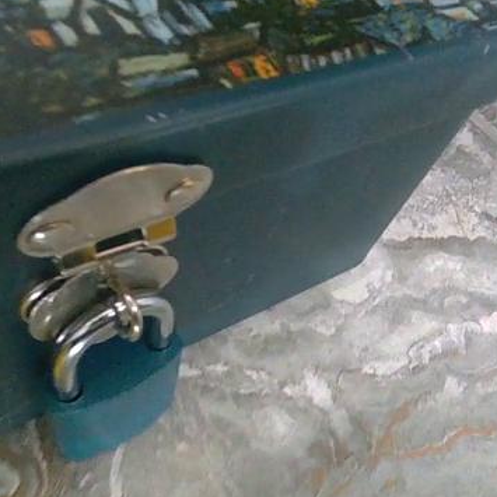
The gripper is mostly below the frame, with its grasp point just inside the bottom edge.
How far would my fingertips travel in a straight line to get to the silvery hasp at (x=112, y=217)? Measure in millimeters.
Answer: about 54 mm
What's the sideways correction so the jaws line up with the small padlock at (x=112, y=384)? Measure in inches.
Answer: left: 1.0 in
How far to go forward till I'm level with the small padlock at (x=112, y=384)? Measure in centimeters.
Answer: about 0.6 cm
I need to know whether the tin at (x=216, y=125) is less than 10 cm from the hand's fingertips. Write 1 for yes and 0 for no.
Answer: 1
